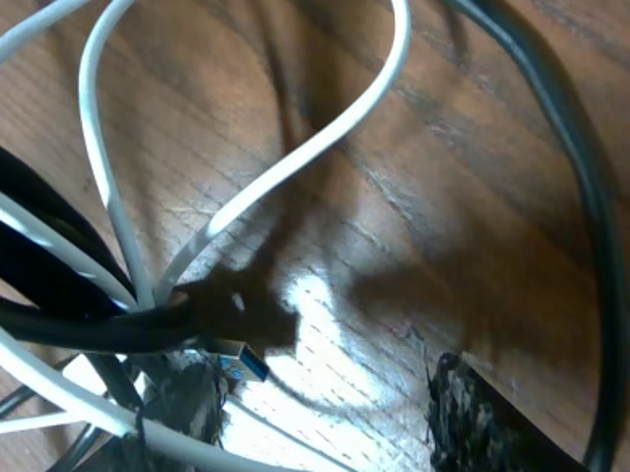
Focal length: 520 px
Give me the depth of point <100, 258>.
About 9cm
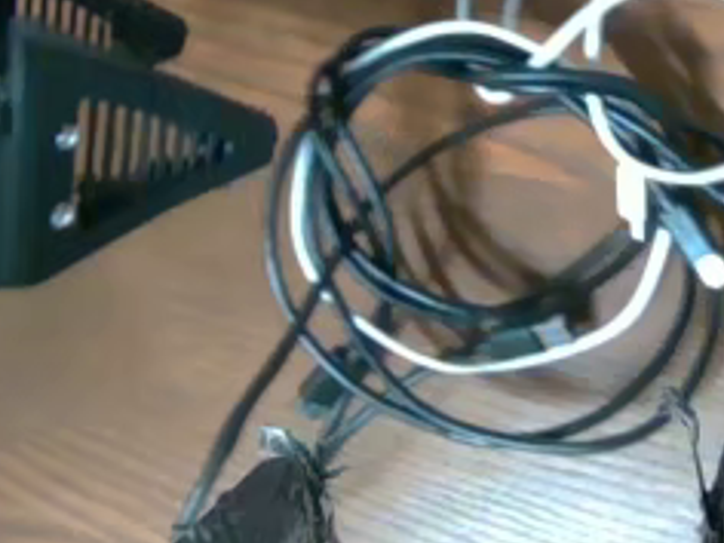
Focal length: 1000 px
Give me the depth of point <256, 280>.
About 42cm
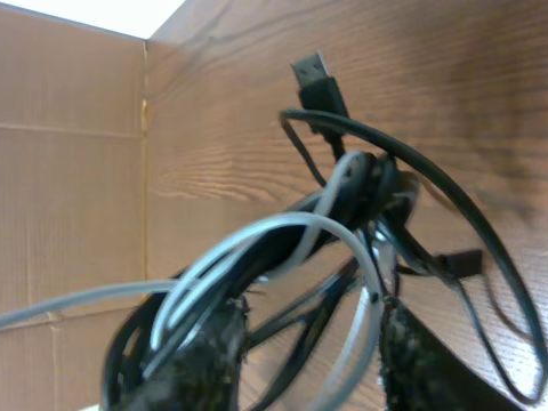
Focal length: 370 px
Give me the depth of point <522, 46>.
About 22cm
